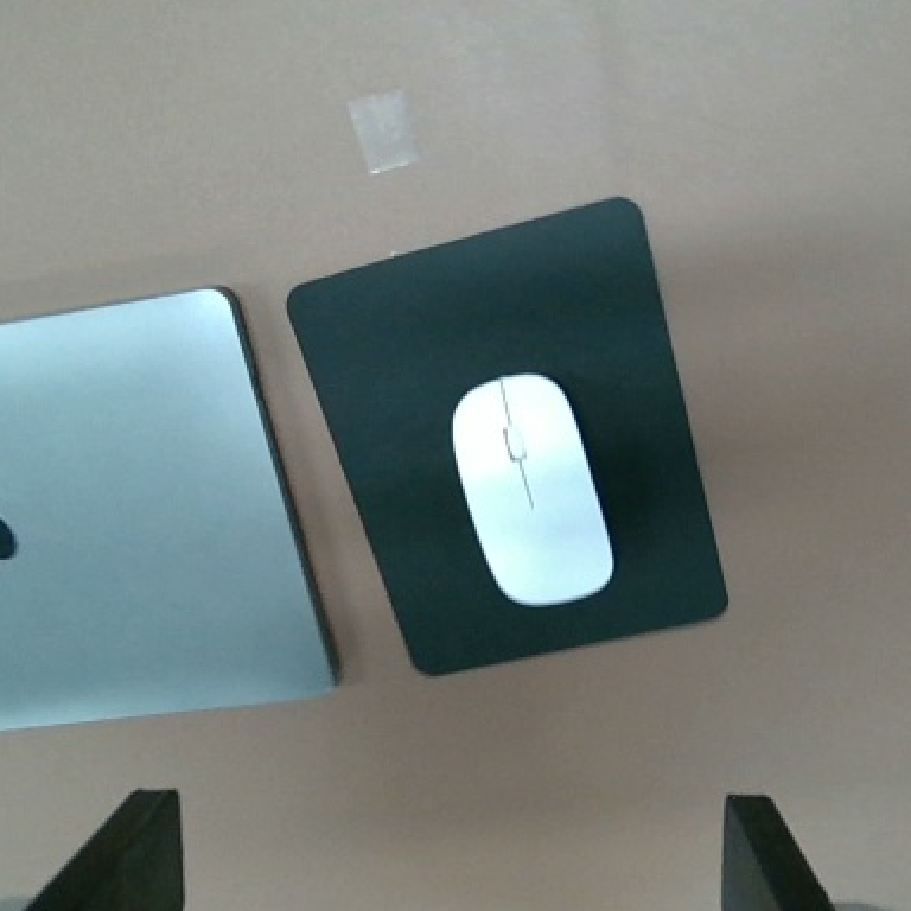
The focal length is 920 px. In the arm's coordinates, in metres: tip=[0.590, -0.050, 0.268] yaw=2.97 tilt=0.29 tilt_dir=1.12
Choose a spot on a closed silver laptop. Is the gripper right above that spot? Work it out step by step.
Closed silver laptop: pixel (10, 518)
Going straight down, the gripper lands at: (536, 393)
Error right in the image ≈ -0.258 m
Error up in the image ≈ -0.062 m
Image right, in the arm's axes = (cos(yaw), sin(yaw)) = (cos(2.97), sin(2.97)) = (-0.985, 0.171)
Image up, in the arm's axes = (-sin(yaw), cos(yaw)) = (-0.171, -0.985)
Move = error right × image right + error up × image up = -0.258 × (-0.985, 0.171) + (-0.062) × (-0.171, -0.985) = (0.265, 0.017) m
New position = tip + move = (0.590, -0.050) + (0.265, 0.017) = (0.855, -0.033) m
Distance to move = √(0.265² + 0.017²) = 0.266 m
Lined up (within 0.02 m)? 0.266 ≥ 0.02, so no
